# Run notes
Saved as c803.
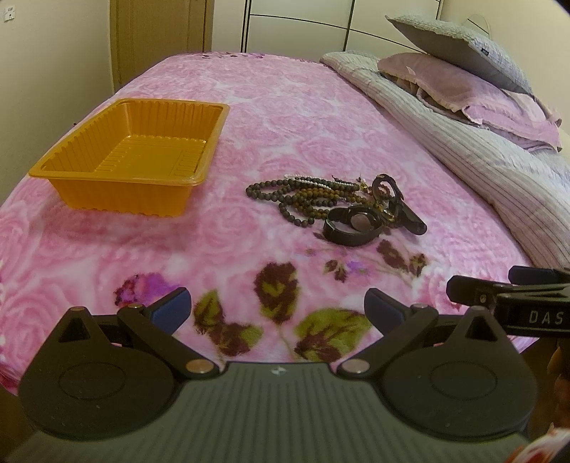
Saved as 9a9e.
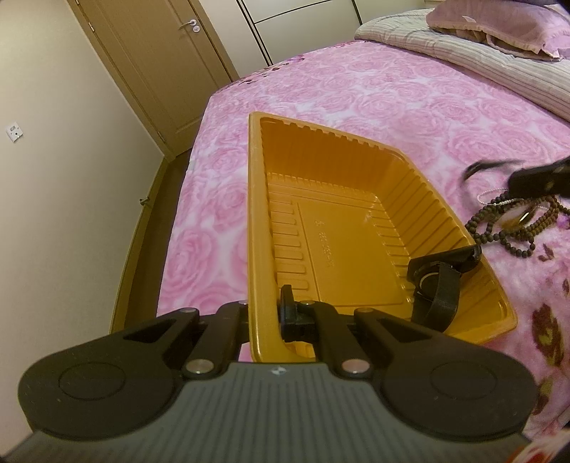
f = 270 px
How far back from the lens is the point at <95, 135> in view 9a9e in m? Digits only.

1.303

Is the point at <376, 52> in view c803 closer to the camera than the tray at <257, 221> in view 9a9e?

No.

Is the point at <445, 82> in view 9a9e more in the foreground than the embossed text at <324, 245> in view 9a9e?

No.

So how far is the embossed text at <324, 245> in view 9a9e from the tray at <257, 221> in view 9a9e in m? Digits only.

0.101

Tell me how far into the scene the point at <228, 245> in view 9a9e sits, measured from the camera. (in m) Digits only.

0.351

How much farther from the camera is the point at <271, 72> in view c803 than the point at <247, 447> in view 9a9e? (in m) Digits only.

0.833

